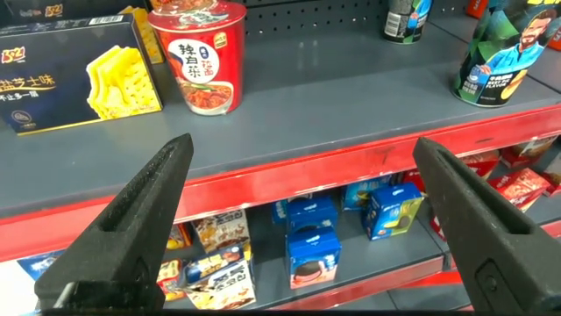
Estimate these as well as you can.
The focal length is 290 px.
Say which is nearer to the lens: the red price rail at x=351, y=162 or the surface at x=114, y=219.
surface at x=114, y=219

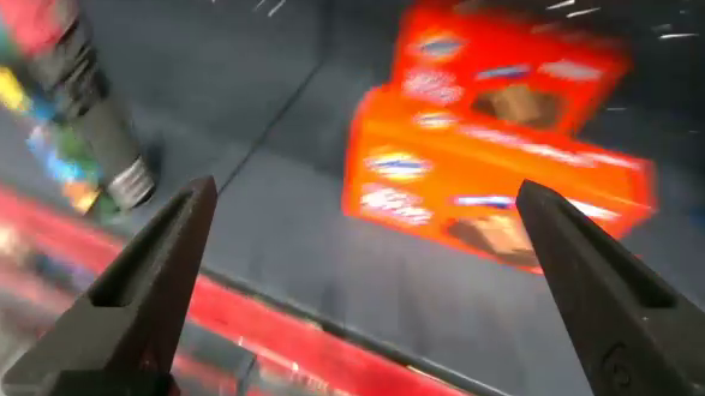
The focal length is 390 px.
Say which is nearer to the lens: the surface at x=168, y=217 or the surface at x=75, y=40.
surface at x=168, y=217

